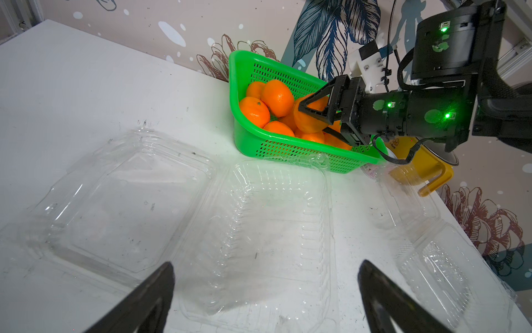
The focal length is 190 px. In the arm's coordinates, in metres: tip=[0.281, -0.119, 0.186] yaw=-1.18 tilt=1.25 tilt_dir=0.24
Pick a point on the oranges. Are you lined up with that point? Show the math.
Oranges: at (278, 98)
Going straight down, the gripper lands at: (201, 312)
Offset right in the image ≈ 0.063 m
Offset up in the image ≈ 0.321 m
Image right, in the arm's axes = (cos(yaw), sin(yaw)) = (cos(-1.18), sin(-1.18)) = (0.381, -0.925)
Image up, in the arm's axes = (-sin(yaw), cos(yaw)) = (0.925, 0.381)
Move = offset right · image right + offset up · image up = 0.063 · (0.381, -0.925) + 0.321 · (0.925, 0.381) = (0.321, 0.064) m
Goal = tip + move = (0.281, -0.119) + (0.321, 0.064) = (0.602, -0.055) m
Distance to move = √(0.321² + 0.064²) = 0.327 m
Lined up (within 0.02 m)? 0.327 ≥ 0.02, so no
